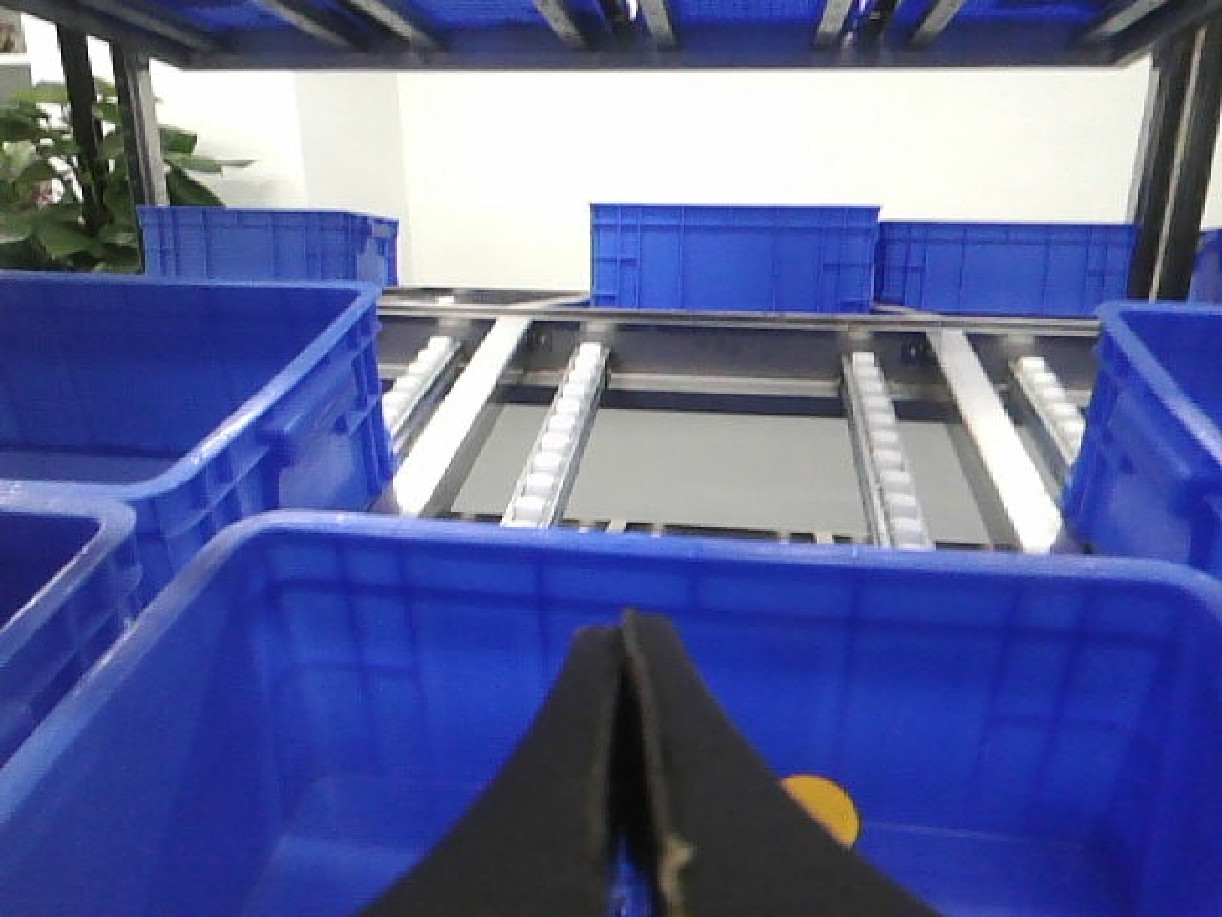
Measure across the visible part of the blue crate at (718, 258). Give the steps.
True size ≈ 38.3 cm
Edge pixels: (592, 257), (871, 260)
Size in the image = √((871 − 592)² + (260 − 257)²) = 279 px
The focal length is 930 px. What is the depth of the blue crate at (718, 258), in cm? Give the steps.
Distance = focal length × true size / size in the image = 930 × 38.3 / 279 = 127.7 cm
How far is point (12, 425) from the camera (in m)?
0.804
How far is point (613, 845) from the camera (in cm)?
7.6
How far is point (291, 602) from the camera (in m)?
0.435
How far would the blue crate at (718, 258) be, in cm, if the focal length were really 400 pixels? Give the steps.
Distance = focal length × true size / size in the image = 400 × 38.3 / 279 = 54.9 cm
